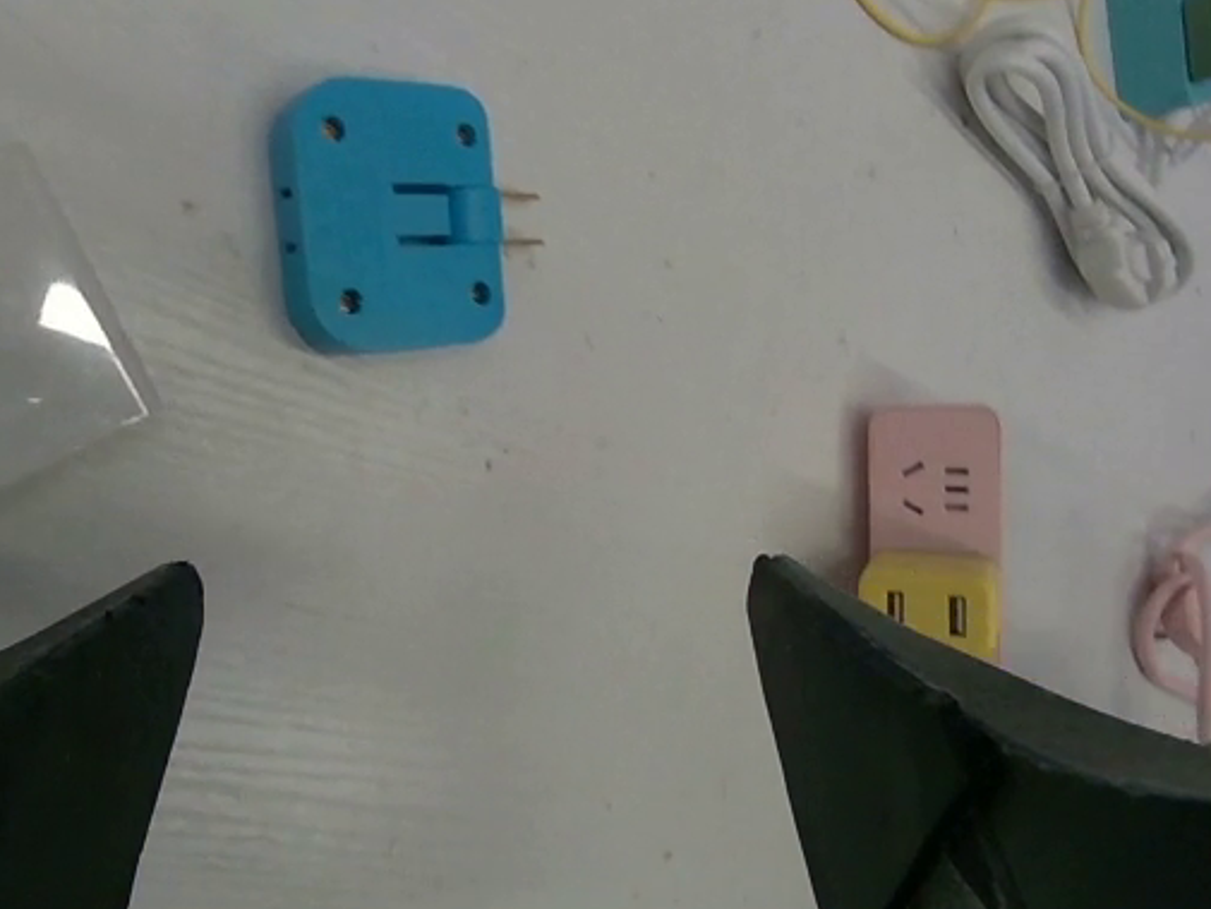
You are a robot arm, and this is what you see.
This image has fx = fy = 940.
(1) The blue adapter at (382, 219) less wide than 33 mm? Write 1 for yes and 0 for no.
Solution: 0
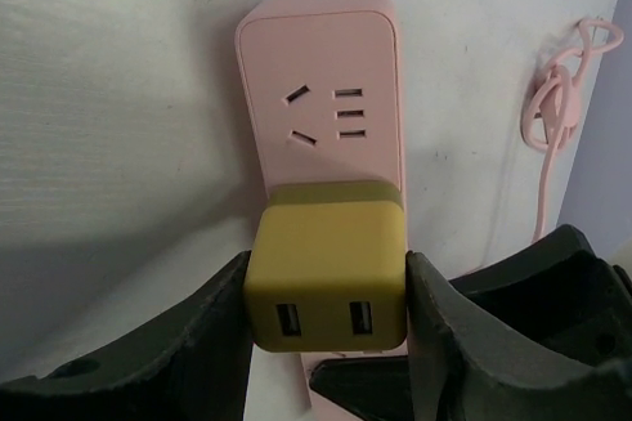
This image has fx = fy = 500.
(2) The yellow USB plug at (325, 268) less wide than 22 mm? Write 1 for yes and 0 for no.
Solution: 0
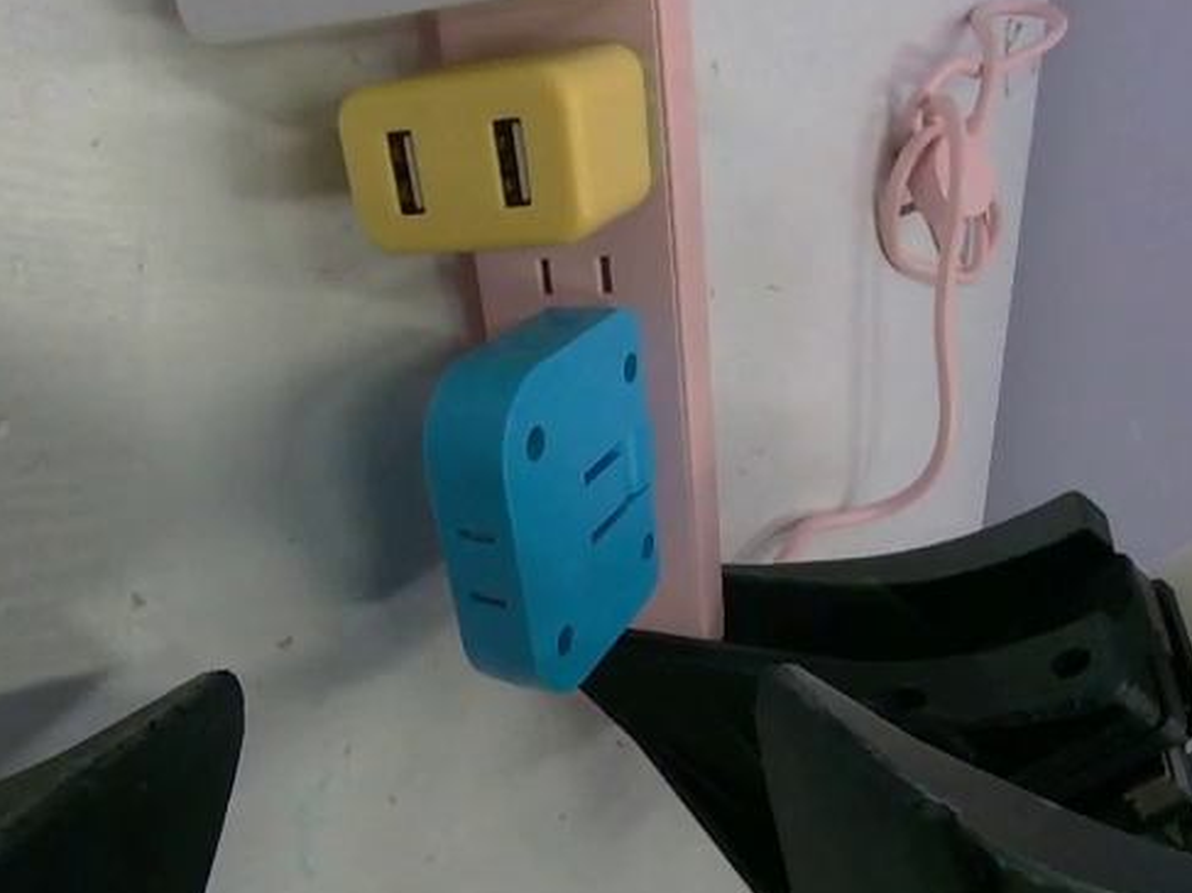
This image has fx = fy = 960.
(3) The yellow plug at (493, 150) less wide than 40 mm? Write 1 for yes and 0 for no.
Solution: 1
